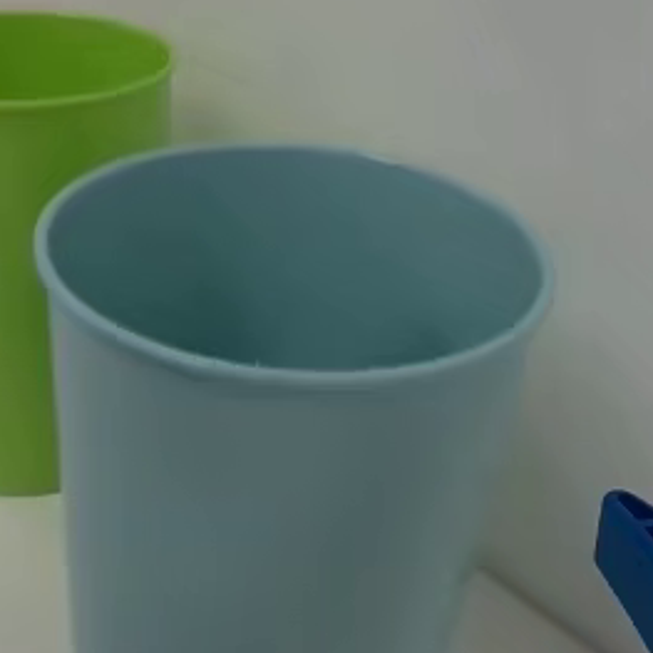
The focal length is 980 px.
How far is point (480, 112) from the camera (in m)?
0.422
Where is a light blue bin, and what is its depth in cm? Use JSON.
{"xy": [284, 438], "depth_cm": 25.5}
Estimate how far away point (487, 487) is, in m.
0.310
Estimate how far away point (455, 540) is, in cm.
30.3
